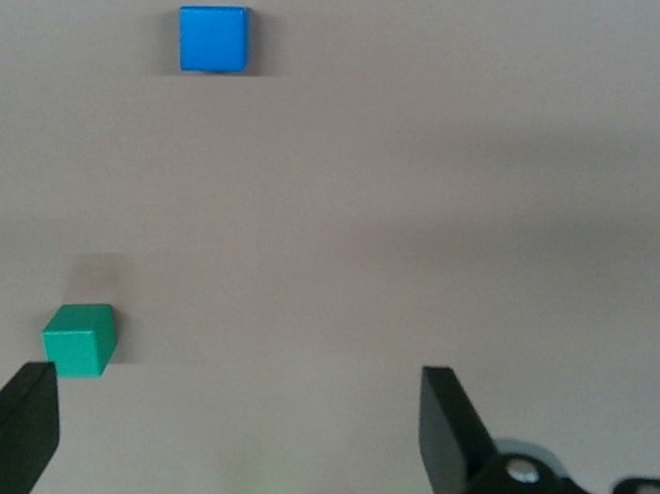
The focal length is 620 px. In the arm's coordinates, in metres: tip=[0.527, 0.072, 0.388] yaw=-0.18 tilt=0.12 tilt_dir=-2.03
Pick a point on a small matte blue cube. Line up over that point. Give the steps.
Small matte blue cube: at (212, 31)
Spot straight below the gripper: (283, 122)
Gap right in the image ≈ -0.053 m
Gap up in the image ≈ 0.082 m
Image right, in the arm's axes = (cos(yaw), sin(yaw)) = (cos(-0.18), sin(-0.18)) = (0.984, -0.179)
Image up, in the arm's axes = (-sin(yaw), cos(yaw)) = (0.179, 0.984)
Move = gap right × image right + gap up × image up = -0.053 × (0.984, -0.179) + 0.082 × (0.179, 0.984) = (-0.037, 0.090) m
Goal = tip + move = (0.527, 0.072) + (-0.037, 0.090) = (0.490, 0.162) m
Length of the move = √((-0.037)² + 0.090²) = 0.097 m
Lined up before the move (within 0.02 m)? 0.097 ≥ 0.02, so no
